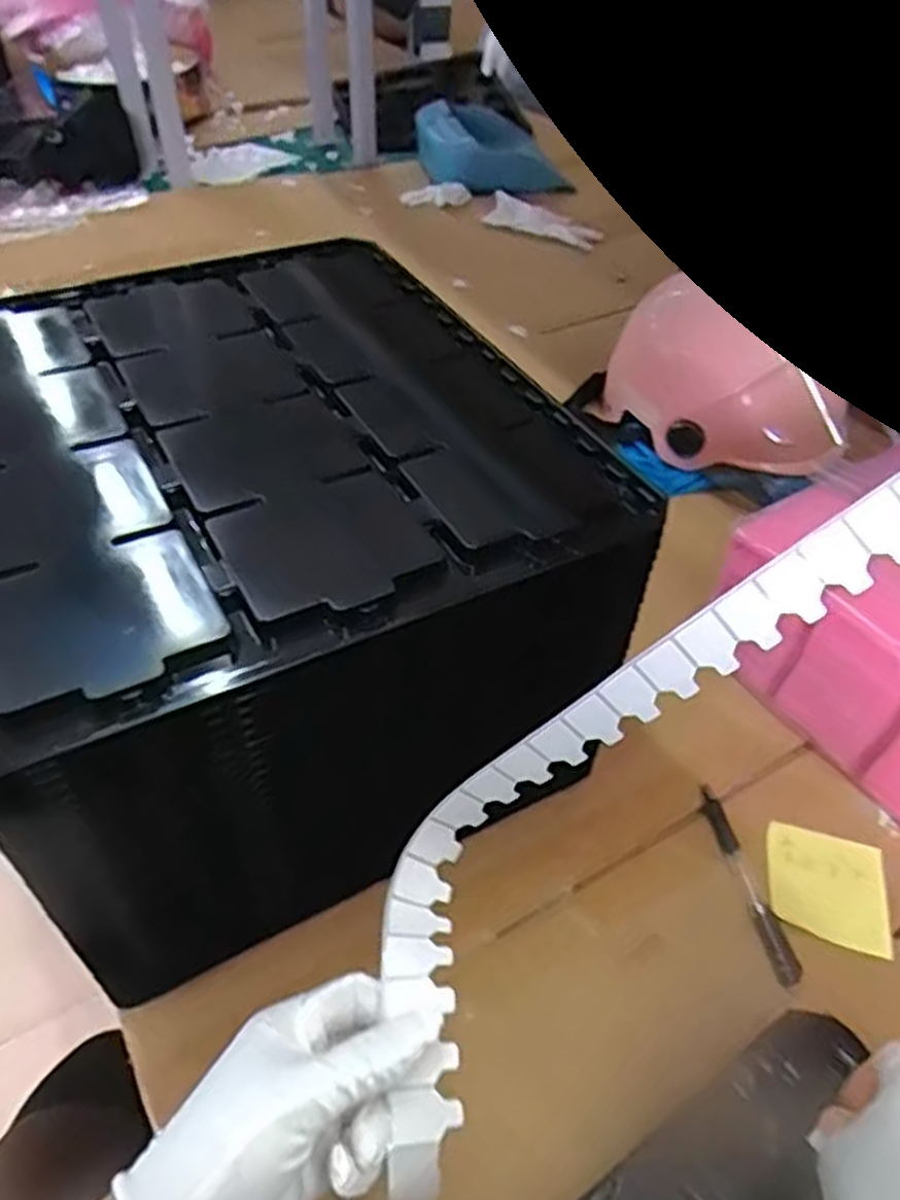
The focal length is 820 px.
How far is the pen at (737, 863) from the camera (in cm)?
53.8
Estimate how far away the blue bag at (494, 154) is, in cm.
136.2
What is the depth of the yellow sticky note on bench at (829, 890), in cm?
54.4
